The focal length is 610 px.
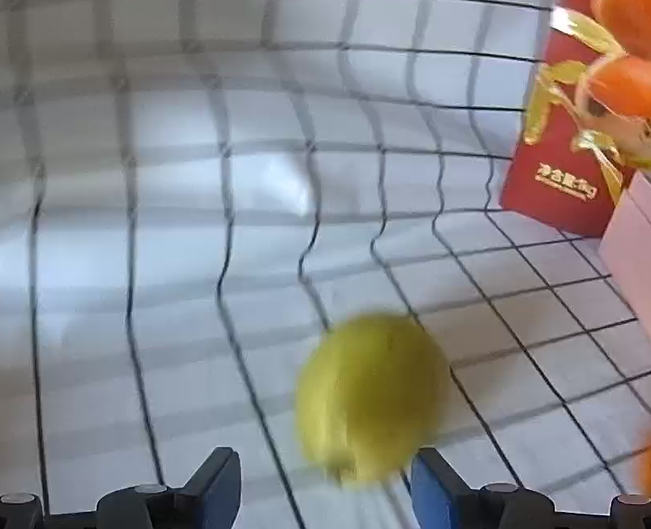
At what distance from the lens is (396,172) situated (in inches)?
13.53

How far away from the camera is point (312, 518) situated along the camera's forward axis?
214 mm

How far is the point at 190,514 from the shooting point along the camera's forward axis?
99 millimetres

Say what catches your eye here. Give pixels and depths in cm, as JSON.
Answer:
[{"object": "yellow-green guava", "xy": [370, 397], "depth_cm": 20.0}, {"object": "black-and-white checked cloth", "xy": [160, 146], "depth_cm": 28.3}]

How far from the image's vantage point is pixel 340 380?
203 mm

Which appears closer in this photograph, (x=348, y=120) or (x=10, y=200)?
(x=10, y=200)

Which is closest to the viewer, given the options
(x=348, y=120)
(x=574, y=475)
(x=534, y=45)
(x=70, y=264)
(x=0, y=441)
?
(x=0, y=441)

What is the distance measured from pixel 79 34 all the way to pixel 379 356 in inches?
9.08

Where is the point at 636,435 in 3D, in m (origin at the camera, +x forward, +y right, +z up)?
(0.261, 0.153, -0.081)

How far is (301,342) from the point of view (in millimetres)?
285

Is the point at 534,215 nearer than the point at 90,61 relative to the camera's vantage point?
No

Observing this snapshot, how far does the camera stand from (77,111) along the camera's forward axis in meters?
0.265

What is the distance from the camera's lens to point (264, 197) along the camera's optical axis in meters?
0.300

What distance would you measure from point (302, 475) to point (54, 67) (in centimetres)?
21.9

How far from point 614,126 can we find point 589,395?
0.171 meters

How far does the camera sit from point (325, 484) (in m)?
0.226

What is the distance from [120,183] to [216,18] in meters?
0.110

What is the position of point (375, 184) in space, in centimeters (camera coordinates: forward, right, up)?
(33.6, 2.8, 4.5)
